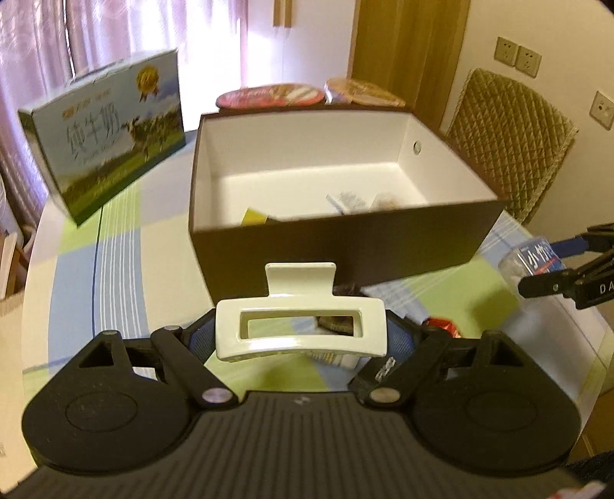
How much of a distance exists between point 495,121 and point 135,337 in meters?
1.041

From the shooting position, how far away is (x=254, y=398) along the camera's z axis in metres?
0.059

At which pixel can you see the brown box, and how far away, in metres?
(345, 246), 0.251 metres

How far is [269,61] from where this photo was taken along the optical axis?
1022 mm

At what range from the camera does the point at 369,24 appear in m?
0.556

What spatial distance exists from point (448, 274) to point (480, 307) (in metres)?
0.063

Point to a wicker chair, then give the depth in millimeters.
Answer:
(514, 142), 671 millimeters

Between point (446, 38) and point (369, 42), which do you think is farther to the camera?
point (446, 38)

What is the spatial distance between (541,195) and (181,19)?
5.048ft

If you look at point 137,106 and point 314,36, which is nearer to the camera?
point 137,106

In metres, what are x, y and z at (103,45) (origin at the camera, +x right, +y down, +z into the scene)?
(-0.862, -0.854, 0.772)

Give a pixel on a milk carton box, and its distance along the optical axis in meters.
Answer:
[108,142], 0.337 meters

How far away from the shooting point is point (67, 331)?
0.236 metres

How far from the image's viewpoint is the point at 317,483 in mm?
36

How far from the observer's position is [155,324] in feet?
0.872

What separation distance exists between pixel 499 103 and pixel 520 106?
0.249ft

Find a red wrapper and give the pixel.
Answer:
[445,326]

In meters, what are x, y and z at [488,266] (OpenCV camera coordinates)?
(0.270, 0.033, 0.352)

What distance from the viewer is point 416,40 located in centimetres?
64.5

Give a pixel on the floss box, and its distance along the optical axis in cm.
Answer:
[533,259], 19.1 cm

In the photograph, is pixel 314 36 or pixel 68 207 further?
pixel 314 36

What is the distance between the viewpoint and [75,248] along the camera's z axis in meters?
0.315
